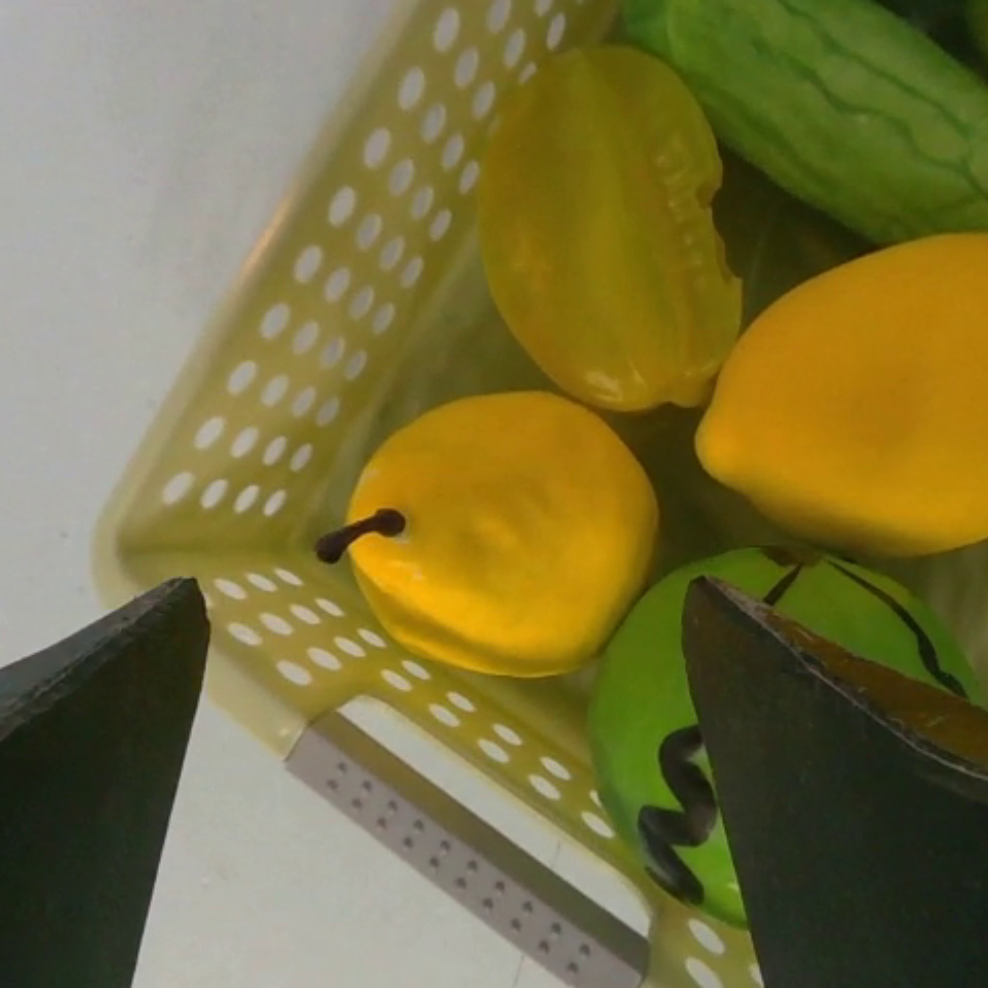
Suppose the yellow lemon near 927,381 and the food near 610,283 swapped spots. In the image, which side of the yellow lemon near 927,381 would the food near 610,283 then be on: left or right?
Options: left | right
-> right
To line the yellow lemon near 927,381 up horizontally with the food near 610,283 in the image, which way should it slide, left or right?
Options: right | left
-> left
